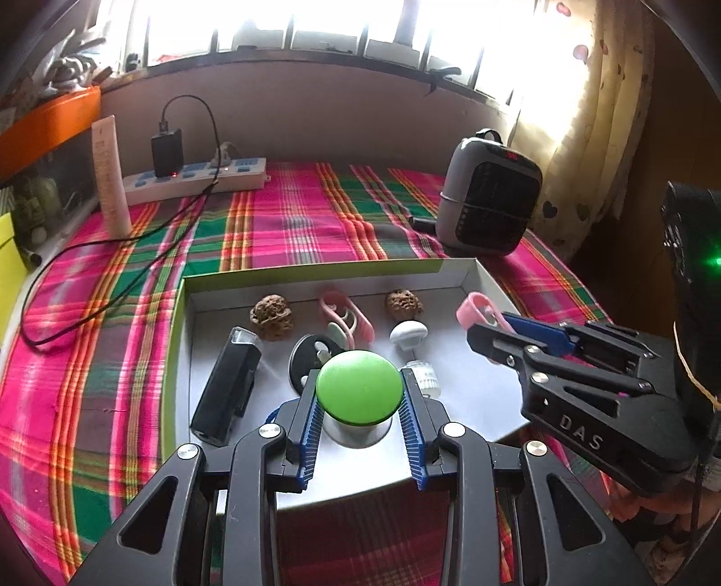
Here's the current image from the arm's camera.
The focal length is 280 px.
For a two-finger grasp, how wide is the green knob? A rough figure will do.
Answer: 32 millimetres
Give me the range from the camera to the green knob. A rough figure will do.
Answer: 99 millimetres
